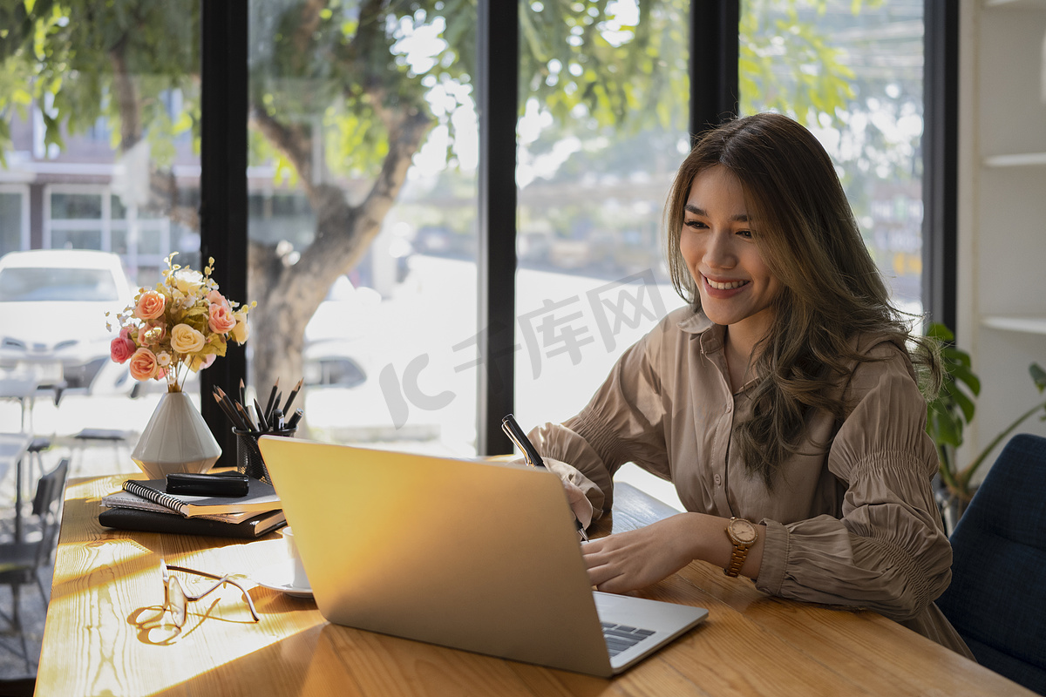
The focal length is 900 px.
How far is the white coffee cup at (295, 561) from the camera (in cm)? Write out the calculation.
Edge pixels: (285, 527), (302, 589)
Physical size across the line of sight ~ 8.1 cm
Size in pixels = sqrt((302 - 285)**2 + (589 - 527)**2) = 64 px
Distance = focal length * physical size / size in pixels = 900 * 8.1 / 64 = 113.9 cm
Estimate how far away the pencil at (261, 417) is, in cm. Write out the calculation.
Edge pixels: (253, 398), (268, 431)
Physical size across the line of sight ~ 6.3 cm
Size in pixels = sqrt((268 - 253)**2 + (431 - 398)**2) = 36 px
Distance = focal length * physical size / size in pixels = 900 * 6.3 / 36 = 157.5 cm
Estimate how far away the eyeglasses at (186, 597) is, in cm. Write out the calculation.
Edge pixels: (164, 602), (253, 602)
Physical size across the line of sight ~ 10.2 cm
Size in pixels = 253 - 164 = 89 px
Distance = focal length * physical size / size in pixels = 900 * 10.2 / 89 = 103.1 cm
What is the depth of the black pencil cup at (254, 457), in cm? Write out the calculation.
Edge pixels: (232, 431), (294, 431)
Physical size across the line of sight ~ 10.9 cm
Size in pixels = 294 - 232 = 62 px
Distance = focal length * physical size / size in pixels = 900 * 10.9 / 62 = 158.2 cm
